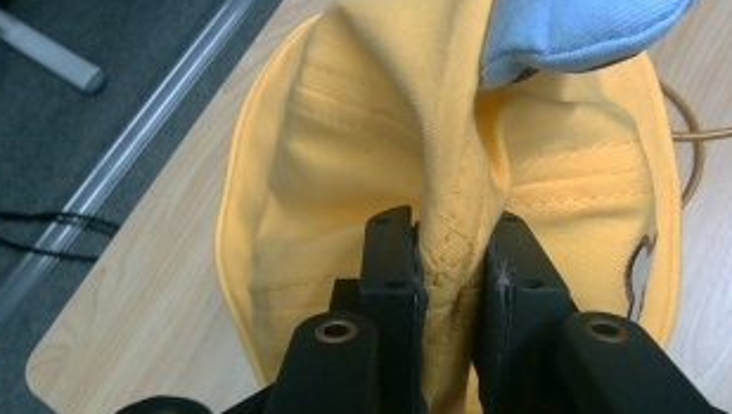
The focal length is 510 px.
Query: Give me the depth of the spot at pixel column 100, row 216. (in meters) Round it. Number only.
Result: 1.25
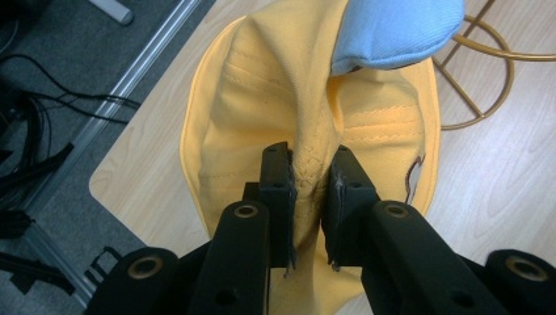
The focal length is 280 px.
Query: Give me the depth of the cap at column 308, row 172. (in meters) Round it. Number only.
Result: 0.09
